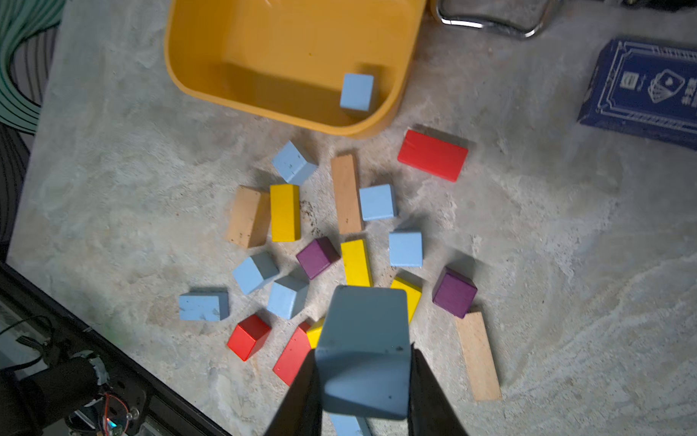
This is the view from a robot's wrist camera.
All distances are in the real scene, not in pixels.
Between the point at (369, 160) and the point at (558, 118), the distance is 175 mm.
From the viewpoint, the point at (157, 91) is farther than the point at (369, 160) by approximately 83 mm.
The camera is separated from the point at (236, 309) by 325 mm.
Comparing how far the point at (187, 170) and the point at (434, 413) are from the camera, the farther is the point at (187, 170).
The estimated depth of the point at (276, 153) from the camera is 304 mm.
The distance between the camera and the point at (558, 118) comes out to 221 mm.
